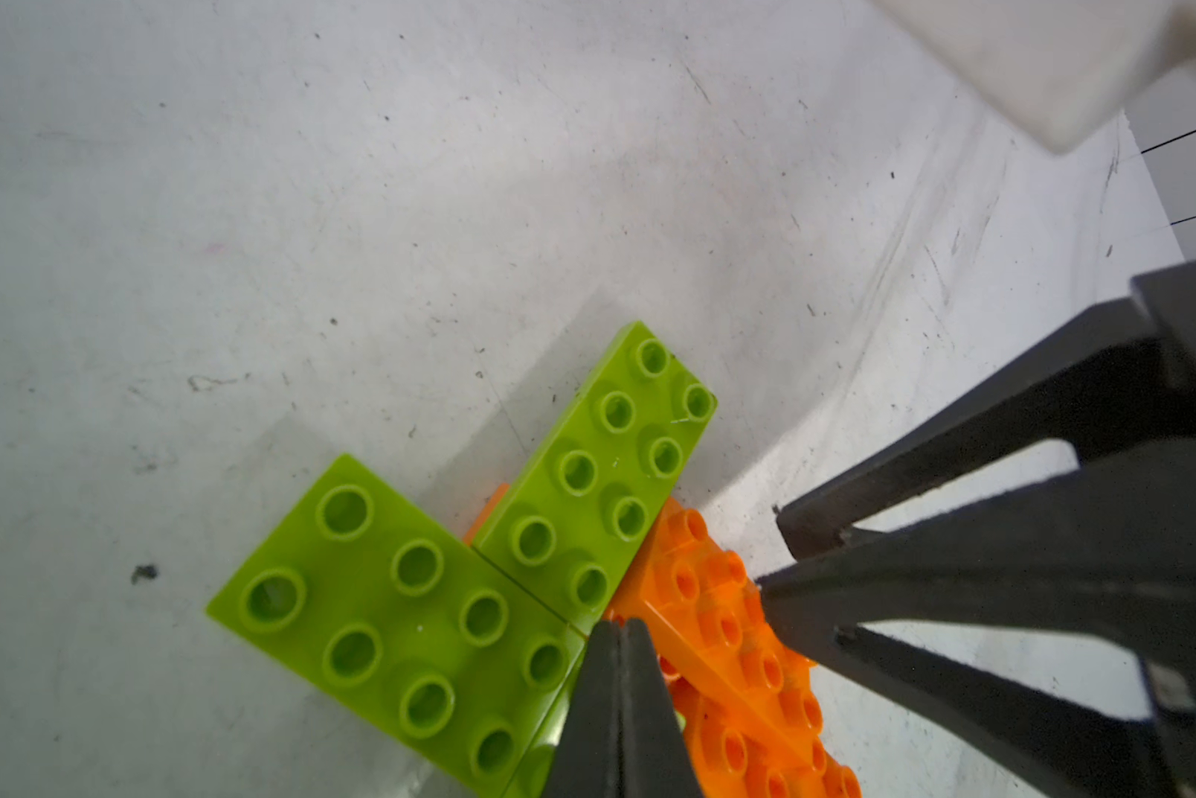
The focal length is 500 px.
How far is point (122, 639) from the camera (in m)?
0.089
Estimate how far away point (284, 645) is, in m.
0.081
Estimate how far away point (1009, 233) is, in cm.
25.2
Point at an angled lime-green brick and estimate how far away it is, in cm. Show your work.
Position in the image: (361, 595)
Opposite edges: (274, 531), (547, 712)
Span in the image = √((547 - 274)² + (712 - 531)²) = 328 px
Actual span ≈ 5.9 cm
Depth = focal length · actual span / span in the image = 500 · 5.9 / 328 = 9.0 cm
